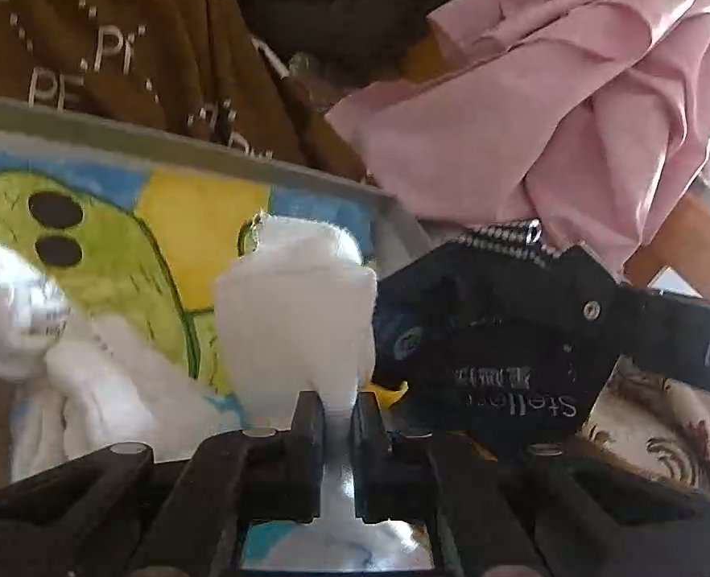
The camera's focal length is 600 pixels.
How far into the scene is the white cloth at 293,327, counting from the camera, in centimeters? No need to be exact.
16 cm
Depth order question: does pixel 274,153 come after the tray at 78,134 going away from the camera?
yes
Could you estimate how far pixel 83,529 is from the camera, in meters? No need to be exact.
0.07 m
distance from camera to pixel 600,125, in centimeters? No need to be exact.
37 cm
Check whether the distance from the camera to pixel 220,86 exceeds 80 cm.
no
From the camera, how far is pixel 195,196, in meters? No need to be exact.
0.29 m
